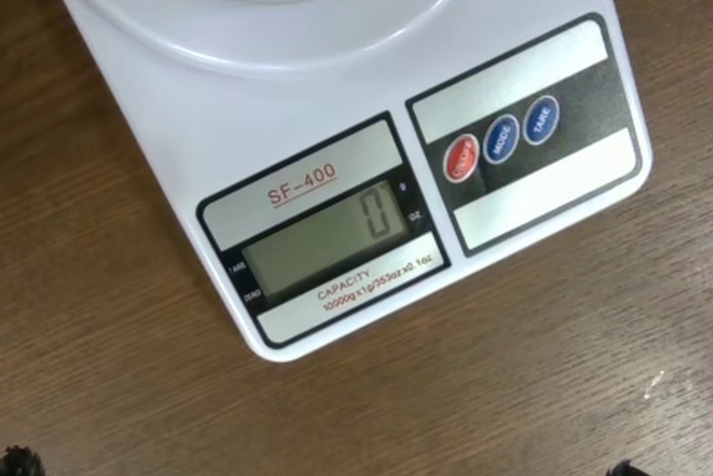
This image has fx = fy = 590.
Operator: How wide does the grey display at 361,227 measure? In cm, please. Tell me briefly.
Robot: The grey display at 361,227: about 1.8 cm.
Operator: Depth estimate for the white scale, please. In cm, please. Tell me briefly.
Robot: Maybe 18.2 cm.
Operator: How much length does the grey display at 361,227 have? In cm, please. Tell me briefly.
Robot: 5.1 cm.
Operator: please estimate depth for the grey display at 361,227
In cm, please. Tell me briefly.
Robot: About 19.1 cm from the camera.
